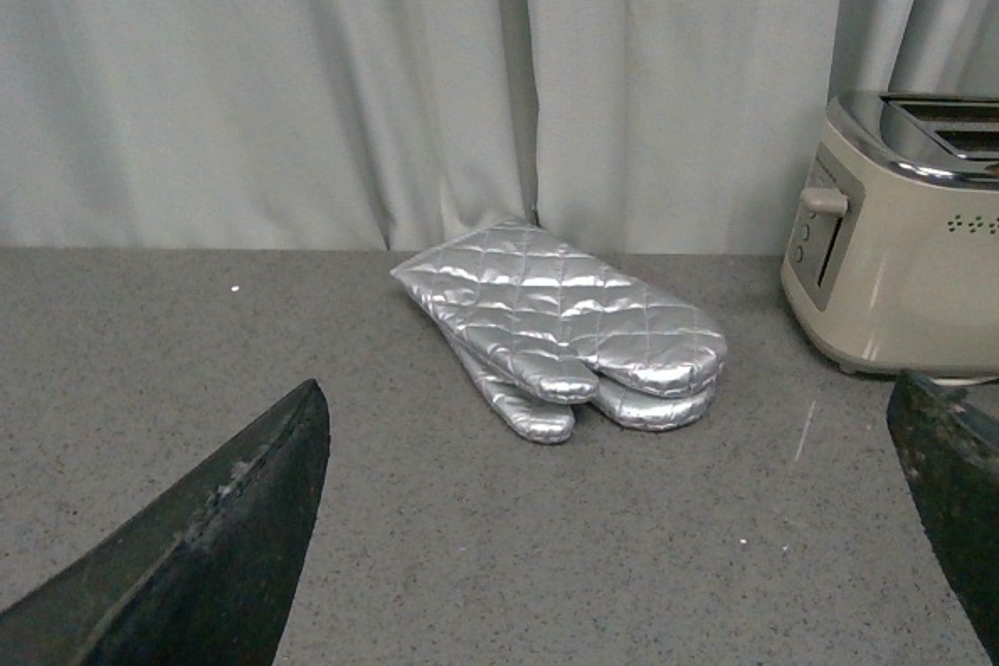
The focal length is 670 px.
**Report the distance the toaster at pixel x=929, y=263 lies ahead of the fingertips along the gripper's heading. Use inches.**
12.6in

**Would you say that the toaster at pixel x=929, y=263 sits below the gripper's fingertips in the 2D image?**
no

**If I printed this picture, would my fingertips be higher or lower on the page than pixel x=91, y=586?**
higher

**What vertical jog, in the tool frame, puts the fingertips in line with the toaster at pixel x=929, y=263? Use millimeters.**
down by 157mm

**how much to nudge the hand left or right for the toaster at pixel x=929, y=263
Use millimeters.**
right by 260mm

